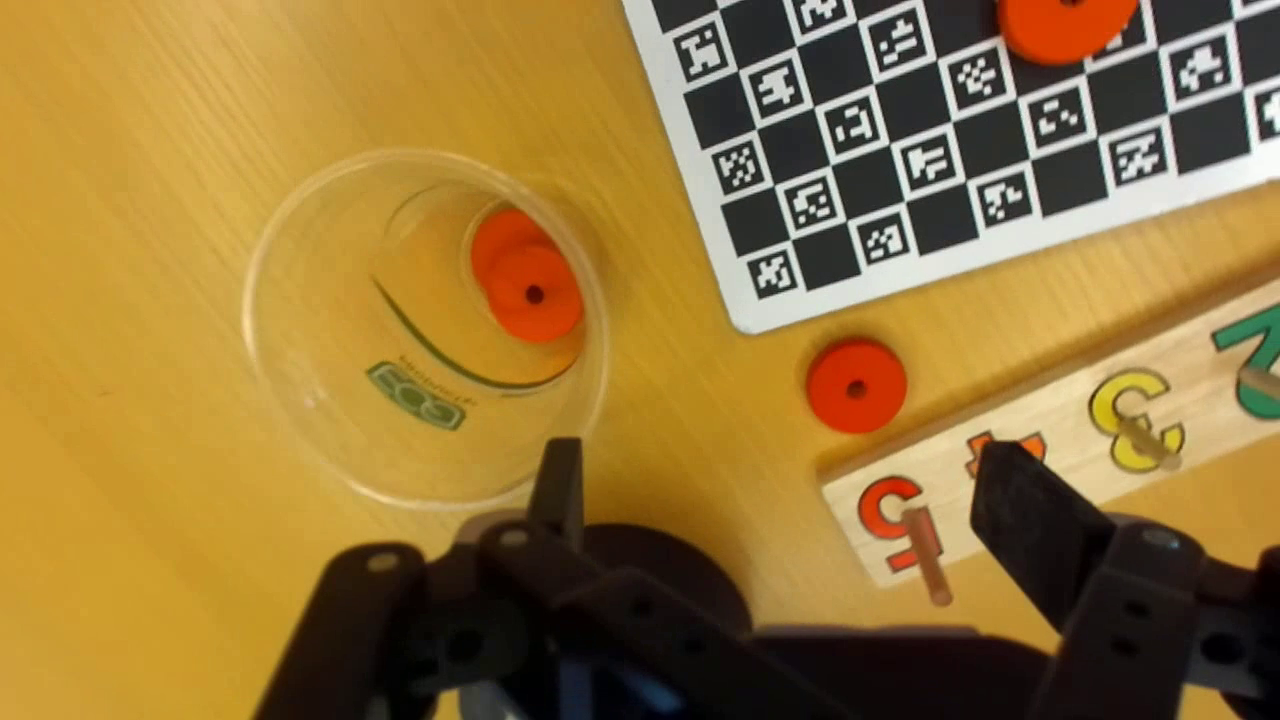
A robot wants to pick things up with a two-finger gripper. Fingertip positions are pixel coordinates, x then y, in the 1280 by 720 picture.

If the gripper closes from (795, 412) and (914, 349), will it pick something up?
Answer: Yes

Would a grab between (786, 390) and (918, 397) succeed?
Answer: Yes

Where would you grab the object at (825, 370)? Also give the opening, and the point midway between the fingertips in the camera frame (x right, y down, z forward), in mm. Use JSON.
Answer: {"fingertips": [[781, 409], [929, 352]], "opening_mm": 59, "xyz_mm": [81, 7, 282]}

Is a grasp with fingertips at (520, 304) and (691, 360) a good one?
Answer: Yes

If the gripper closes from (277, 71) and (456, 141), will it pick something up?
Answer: No

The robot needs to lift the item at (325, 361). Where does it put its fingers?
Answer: [[327, 147], [402, 243]]

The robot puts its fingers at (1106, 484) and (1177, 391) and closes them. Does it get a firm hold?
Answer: Yes

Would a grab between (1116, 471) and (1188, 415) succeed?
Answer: Yes

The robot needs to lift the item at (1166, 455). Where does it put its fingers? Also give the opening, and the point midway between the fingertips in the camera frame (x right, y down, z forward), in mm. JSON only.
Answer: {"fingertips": [[1118, 471], [1185, 413]], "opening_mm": 29, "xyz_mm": [178, 28, 257]}

